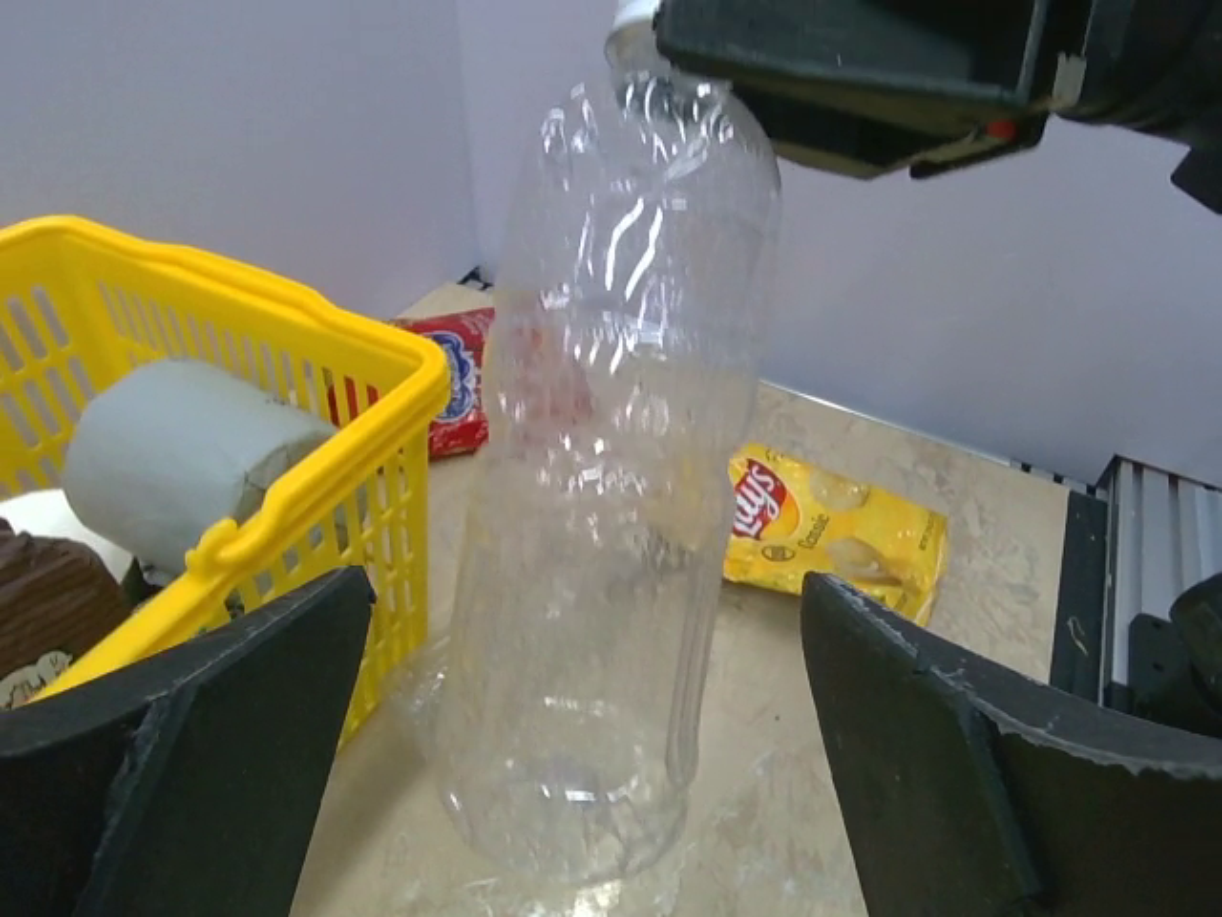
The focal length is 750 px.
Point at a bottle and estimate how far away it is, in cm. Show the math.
Location: (621, 371)
Edges: (489, 421), (729, 459)
Span in the image = sqrt((729 - 489)^2 + (459 - 421)^2) = 243 px
Physical span: about 5.4 cm
Distance = focal length * physical span / span in the image = 750 * 5.4 / 243 = 16.7 cm
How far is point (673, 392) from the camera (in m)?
0.16
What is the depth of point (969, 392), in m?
0.72
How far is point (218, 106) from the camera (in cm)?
57.0
